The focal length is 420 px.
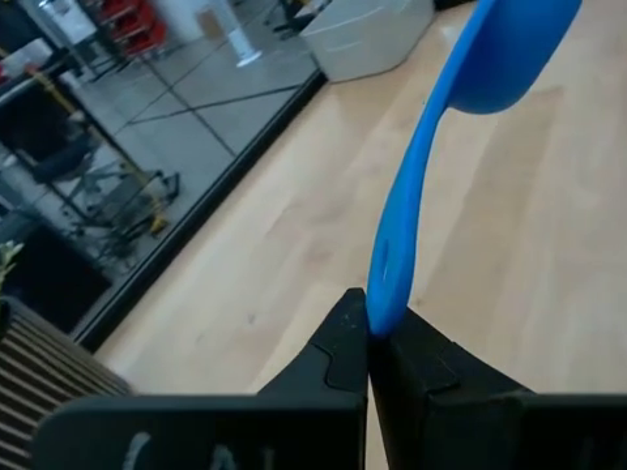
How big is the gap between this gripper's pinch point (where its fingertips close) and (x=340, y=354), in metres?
0.040

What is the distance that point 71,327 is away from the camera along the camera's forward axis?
2.299 metres

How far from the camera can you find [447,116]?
430mm

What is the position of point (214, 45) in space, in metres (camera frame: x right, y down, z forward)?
(-1.225, -2.366, 5.295)

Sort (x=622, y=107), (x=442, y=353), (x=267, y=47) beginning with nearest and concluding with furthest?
(x=442, y=353) < (x=622, y=107) < (x=267, y=47)

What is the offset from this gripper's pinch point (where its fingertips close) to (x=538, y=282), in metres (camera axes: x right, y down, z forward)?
(0.123, 0.009, 0.141)

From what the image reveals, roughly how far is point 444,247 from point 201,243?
277 mm

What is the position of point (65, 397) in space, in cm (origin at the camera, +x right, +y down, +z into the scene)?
(-16.5, 10.8, 28.2)

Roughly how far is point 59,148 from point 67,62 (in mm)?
670

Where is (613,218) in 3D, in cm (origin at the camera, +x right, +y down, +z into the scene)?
(18.7, -1.0, 25.8)

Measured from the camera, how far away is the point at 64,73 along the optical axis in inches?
99.23

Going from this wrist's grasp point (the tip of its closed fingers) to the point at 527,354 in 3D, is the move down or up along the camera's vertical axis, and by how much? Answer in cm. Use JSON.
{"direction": "down", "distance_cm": 4.4}

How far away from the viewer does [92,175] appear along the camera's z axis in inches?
128.20

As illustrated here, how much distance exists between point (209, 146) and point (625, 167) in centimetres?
317.0

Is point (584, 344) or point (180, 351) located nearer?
point (584, 344)

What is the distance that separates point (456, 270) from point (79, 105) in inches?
118.94

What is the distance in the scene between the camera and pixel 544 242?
269 millimetres

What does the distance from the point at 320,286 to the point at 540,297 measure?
0.515ft

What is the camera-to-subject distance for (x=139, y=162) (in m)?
3.592

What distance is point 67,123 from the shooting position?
278.8 centimetres

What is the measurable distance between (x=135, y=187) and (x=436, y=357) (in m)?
3.368

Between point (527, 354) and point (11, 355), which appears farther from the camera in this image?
point (11, 355)

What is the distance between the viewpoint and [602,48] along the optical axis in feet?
1.281

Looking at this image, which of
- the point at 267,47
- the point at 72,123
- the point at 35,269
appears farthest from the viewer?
the point at 267,47

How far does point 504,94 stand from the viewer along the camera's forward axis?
0.110 meters

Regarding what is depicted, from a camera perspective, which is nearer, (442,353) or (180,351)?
(442,353)

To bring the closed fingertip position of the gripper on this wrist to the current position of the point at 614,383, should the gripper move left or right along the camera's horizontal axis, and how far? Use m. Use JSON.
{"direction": "right", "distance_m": 0.130}
